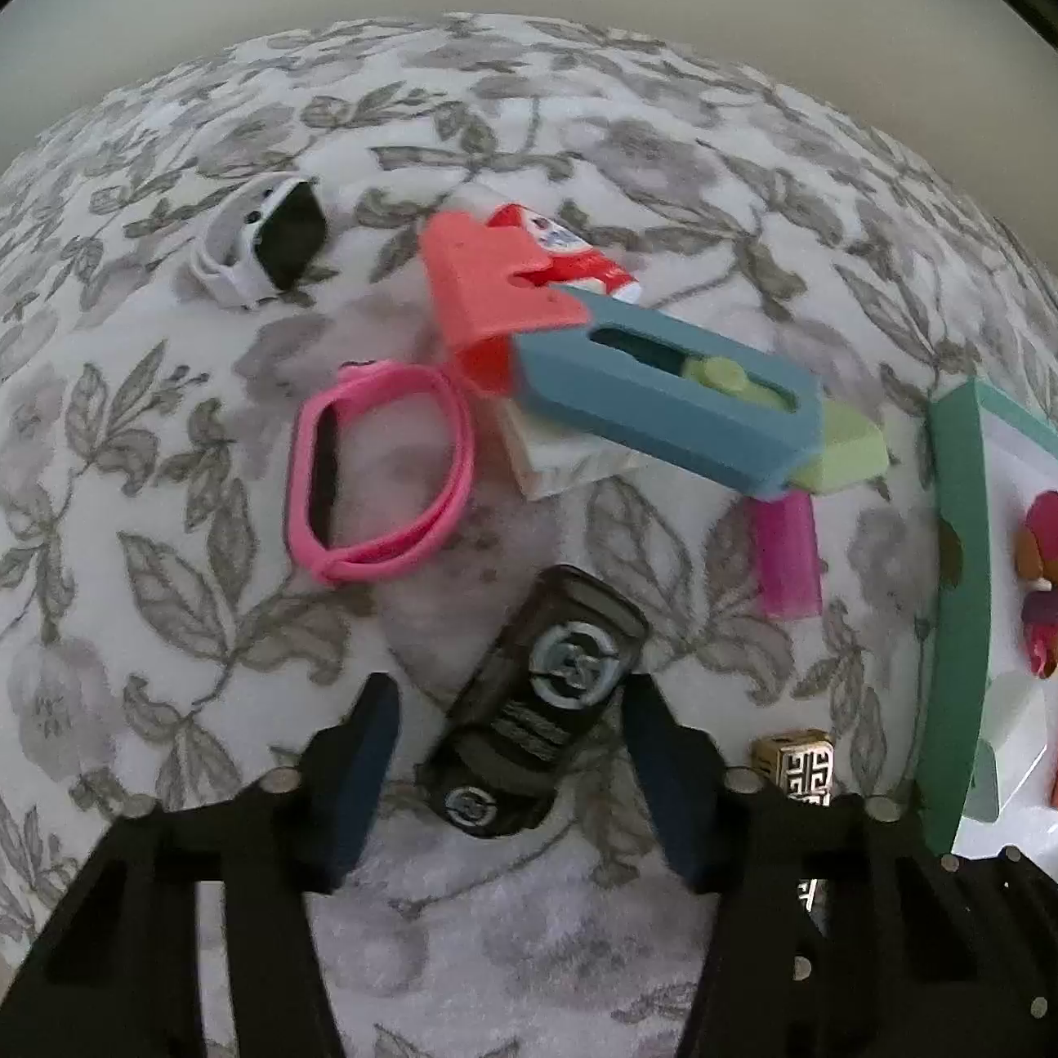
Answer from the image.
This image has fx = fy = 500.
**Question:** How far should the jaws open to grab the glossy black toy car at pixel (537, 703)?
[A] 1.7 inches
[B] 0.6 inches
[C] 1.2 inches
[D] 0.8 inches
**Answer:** [C] 1.2 inches

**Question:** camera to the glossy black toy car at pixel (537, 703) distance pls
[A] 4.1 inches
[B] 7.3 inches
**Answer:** [A] 4.1 inches

